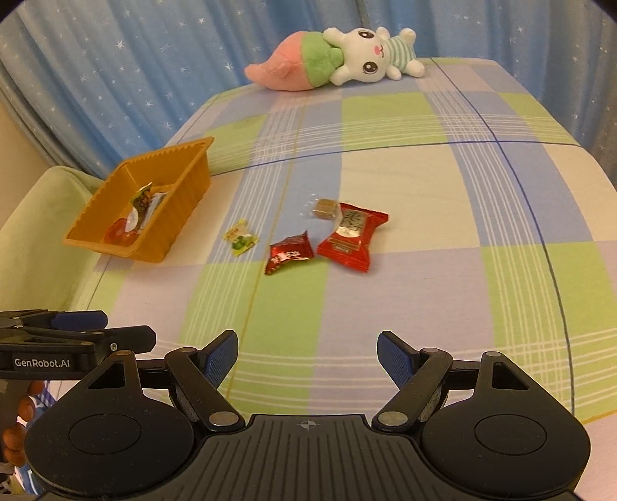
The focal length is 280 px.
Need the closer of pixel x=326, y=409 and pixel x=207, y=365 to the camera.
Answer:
Pixel x=207, y=365 is closer to the camera.
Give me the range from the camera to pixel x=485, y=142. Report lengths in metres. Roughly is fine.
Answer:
0.31 m from the camera.
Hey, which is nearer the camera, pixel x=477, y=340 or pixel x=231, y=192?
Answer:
Pixel x=477, y=340, I think.
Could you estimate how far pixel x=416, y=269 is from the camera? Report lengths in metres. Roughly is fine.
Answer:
Around 0.24 m.
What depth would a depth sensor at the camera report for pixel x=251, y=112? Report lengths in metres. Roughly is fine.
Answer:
It's roughly 0.54 m from the lens.
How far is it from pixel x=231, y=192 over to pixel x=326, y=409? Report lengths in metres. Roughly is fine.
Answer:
0.31 m
